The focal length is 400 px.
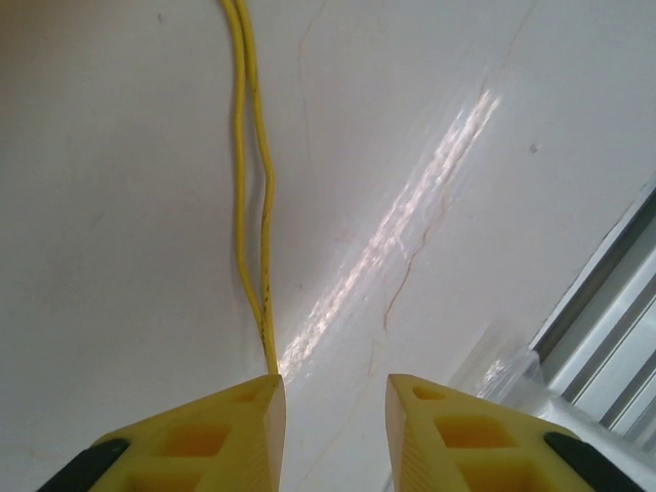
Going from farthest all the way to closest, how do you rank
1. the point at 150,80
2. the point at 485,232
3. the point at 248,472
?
1. the point at 485,232
2. the point at 150,80
3. the point at 248,472

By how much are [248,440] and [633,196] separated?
7.06 inches

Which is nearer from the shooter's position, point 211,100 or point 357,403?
point 211,100

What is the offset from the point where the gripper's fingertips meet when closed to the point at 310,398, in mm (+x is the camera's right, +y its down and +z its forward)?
(-9, 23, 58)

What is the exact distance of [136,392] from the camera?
0.447 feet

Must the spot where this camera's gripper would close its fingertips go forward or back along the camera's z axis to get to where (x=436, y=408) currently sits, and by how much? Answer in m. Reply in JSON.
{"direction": "back", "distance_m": 0.021}

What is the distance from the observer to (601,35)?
146 millimetres

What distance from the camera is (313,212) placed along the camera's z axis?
0.136 metres

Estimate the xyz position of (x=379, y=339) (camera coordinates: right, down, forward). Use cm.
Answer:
(1.9, 3.6, 15.3)

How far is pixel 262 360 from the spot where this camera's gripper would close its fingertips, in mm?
56

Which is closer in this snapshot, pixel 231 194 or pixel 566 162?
pixel 231 194

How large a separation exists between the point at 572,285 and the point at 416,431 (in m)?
0.136

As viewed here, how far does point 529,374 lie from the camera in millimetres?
160

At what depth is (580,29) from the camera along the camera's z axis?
0.143 meters

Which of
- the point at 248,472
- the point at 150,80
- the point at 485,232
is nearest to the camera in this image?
the point at 248,472

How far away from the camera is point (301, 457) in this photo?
15.6 centimetres

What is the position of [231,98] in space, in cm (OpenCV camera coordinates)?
(-3.0, -4.5, 12.3)

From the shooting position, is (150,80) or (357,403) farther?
(357,403)

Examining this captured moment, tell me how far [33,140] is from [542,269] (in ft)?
0.598

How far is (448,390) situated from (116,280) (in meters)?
0.104

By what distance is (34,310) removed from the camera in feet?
0.406

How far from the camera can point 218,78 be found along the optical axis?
0.121 metres

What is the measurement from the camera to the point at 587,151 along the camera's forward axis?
15.5cm

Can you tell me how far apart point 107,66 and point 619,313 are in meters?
0.218

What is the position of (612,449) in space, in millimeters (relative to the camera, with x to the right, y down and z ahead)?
(120, 87, 169)

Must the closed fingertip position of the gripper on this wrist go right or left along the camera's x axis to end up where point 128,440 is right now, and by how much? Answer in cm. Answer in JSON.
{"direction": "left", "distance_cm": 3.3}

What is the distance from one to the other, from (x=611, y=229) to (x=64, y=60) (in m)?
0.204
